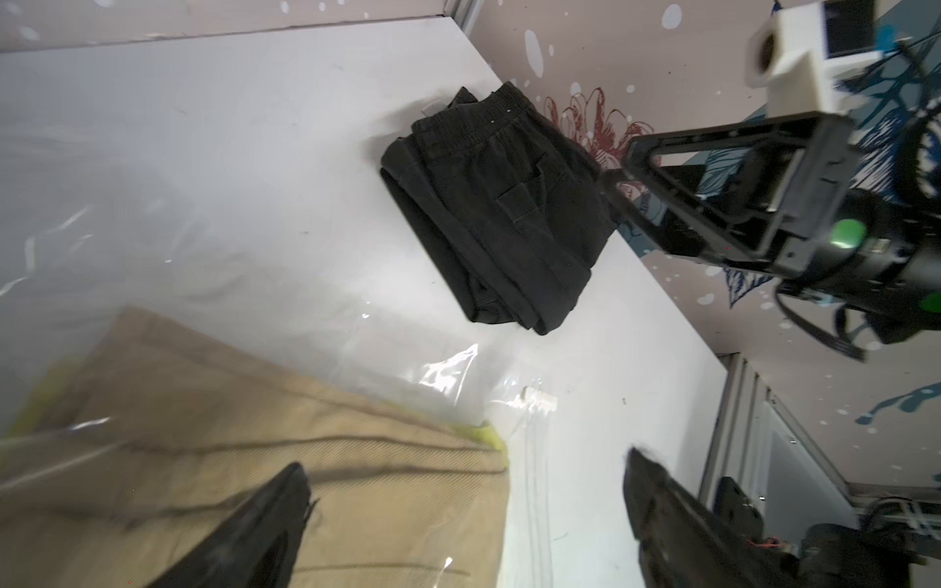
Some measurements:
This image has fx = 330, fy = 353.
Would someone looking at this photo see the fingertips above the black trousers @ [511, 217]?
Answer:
nope
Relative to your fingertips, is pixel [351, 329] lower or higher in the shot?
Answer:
higher
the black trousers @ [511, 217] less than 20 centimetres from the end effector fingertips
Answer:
nope
